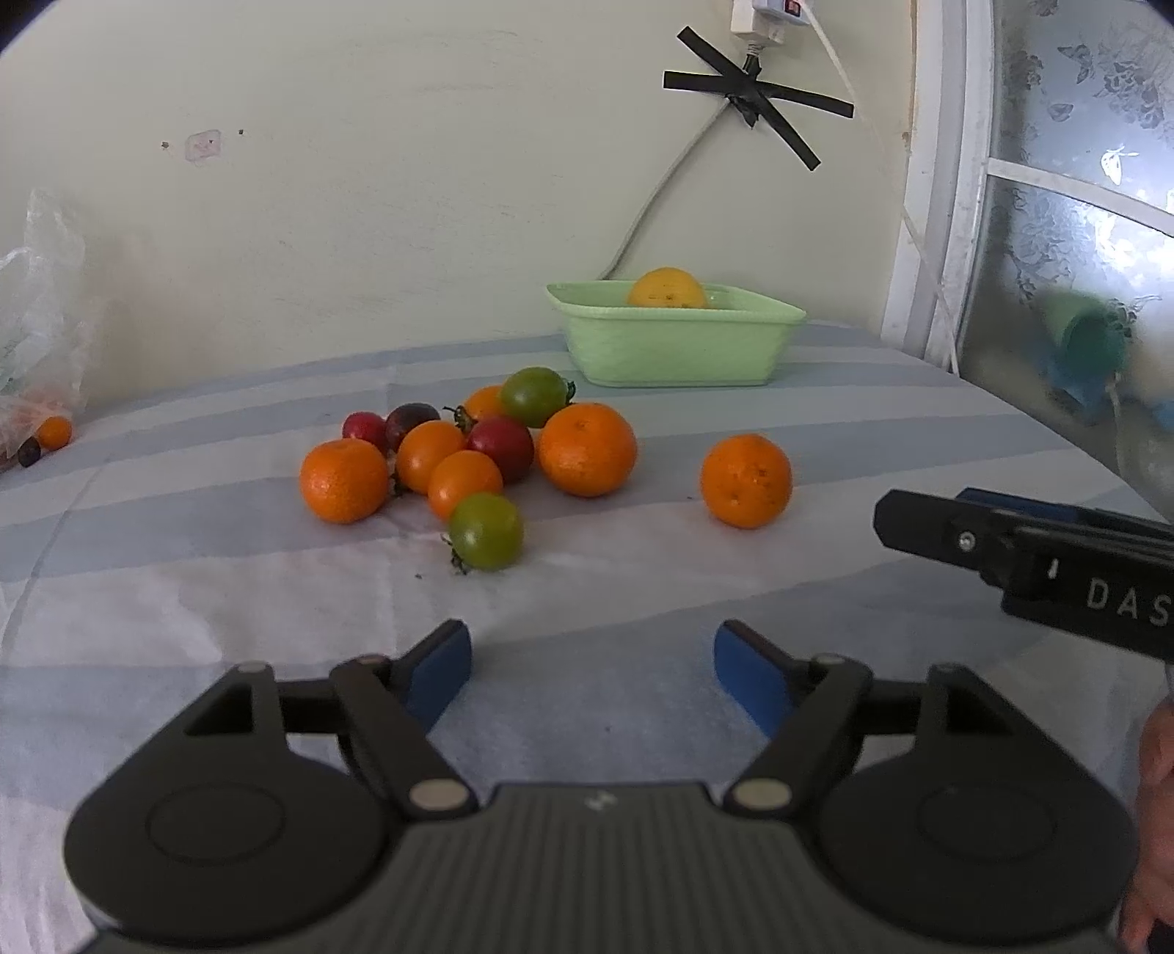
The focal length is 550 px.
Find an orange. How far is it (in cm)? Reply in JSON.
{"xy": [585, 445], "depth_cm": 21.8}
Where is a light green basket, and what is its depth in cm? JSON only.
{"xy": [727, 343], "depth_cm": 33.6}
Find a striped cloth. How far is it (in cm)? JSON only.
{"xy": [161, 551], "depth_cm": 18.5}
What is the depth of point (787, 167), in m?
0.47
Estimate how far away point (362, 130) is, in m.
0.34
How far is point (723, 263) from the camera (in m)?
0.52
